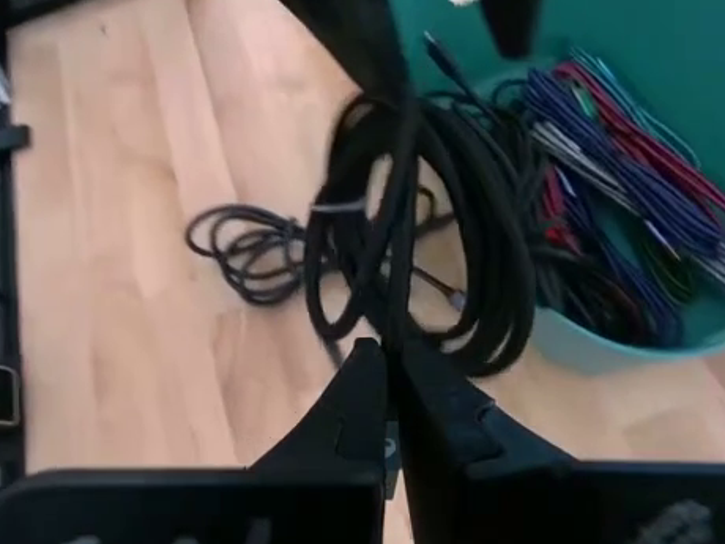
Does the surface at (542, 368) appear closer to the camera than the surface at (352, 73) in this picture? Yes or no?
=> No
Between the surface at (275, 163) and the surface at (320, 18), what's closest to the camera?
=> The surface at (320, 18)
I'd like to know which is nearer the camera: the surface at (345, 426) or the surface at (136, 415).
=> The surface at (345, 426)
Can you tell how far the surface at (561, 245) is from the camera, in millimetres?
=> 333 mm
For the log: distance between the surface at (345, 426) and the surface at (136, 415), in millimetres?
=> 334 mm
